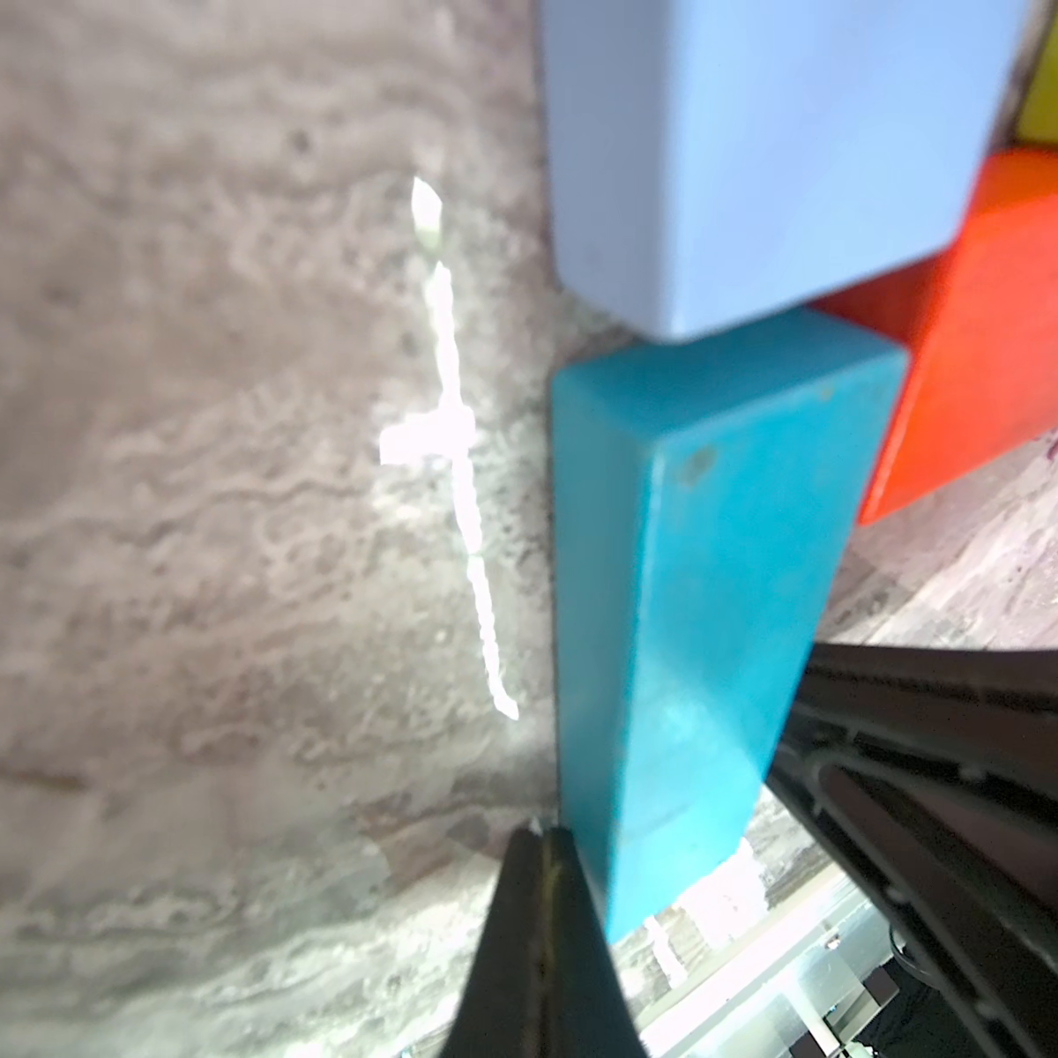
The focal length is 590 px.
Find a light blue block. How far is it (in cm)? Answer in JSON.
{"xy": [769, 137], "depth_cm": 3.3}
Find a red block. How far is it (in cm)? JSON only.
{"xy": [1039, 317], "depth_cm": 6.0}
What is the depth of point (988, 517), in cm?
12.5
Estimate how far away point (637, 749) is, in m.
0.07
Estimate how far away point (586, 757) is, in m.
0.07
